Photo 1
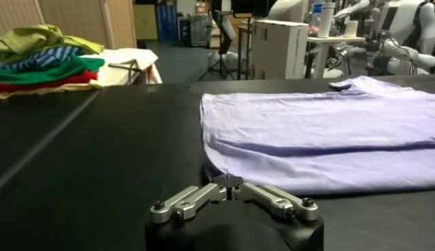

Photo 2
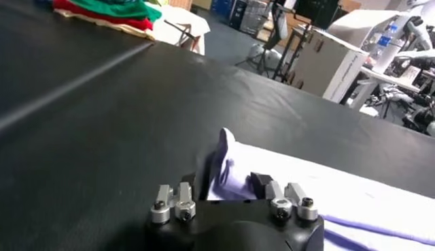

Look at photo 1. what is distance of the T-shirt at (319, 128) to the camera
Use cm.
36.0 centimeters
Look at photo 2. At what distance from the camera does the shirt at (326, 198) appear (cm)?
26.4 centimeters
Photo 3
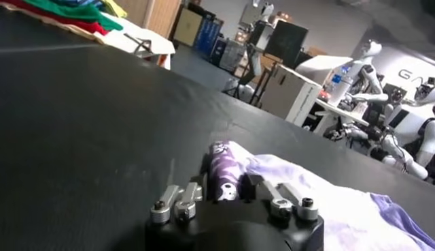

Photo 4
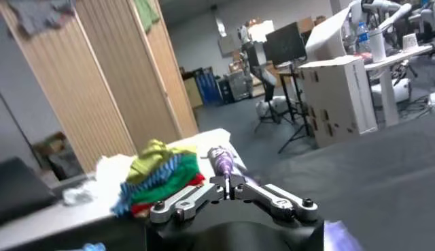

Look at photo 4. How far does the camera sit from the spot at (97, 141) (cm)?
200.6 centimeters
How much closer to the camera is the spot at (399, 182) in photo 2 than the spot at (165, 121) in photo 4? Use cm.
175.5 centimeters
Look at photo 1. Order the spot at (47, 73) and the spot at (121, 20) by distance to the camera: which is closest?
The spot at (47, 73)
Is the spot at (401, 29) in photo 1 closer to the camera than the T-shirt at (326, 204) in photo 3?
Nope
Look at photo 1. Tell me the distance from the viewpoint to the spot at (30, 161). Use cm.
29.5 centimeters
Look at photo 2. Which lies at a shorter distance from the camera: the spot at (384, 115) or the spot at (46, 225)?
The spot at (46, 225)
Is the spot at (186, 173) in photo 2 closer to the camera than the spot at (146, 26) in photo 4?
Yep
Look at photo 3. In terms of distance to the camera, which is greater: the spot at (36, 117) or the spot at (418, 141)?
The spot at (418, 141)
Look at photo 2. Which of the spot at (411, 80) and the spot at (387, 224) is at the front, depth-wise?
The spot at (387, 224)
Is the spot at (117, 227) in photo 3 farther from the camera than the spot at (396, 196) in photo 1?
Nope
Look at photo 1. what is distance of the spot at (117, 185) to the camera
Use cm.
25.6 centimeters
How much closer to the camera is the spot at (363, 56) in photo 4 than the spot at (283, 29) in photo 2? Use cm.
203.8 centimeters
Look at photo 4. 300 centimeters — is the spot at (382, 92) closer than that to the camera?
Yep
